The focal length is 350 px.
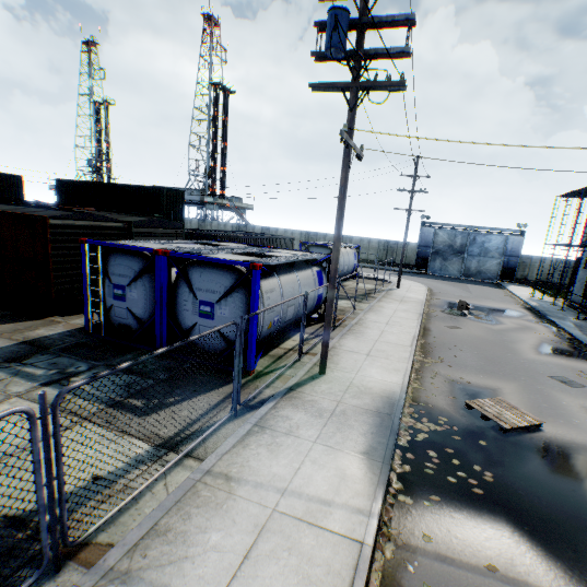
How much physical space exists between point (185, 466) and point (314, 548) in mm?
2544

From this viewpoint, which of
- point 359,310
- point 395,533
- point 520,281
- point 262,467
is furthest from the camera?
point 520,281

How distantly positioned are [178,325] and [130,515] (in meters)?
6.04

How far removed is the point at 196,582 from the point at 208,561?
0.89 feet

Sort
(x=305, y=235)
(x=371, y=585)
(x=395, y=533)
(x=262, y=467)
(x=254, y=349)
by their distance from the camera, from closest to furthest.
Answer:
(x=371, y=585)
(x=395, y=533)
(x=262, y=467)
(x=254, y=349)
(x=305, y=235)

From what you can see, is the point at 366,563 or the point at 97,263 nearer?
the point at 366,563

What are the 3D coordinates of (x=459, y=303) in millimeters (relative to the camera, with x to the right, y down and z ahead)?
(10447, 673, 21259)

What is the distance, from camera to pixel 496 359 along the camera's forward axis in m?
13.1

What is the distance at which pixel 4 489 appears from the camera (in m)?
5.15

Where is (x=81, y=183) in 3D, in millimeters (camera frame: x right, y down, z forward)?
(-18873, -9754, 33216)

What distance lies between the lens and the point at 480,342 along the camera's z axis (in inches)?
596

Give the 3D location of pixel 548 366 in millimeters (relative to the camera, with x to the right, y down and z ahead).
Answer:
(9792, 2837, 12692)

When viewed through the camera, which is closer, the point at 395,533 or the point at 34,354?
the point at 395,533

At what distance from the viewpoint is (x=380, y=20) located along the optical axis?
8.04 meters

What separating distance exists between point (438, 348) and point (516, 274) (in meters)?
33.5

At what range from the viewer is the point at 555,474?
6.45m

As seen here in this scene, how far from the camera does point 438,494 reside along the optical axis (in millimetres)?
5754

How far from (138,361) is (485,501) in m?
6.06

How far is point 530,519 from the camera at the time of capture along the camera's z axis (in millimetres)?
5307

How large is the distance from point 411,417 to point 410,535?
11.8 ft

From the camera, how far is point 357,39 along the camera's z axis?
8334mm

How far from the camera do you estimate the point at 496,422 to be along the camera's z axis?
8.00 m

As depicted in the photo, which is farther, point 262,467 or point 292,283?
point 292,283
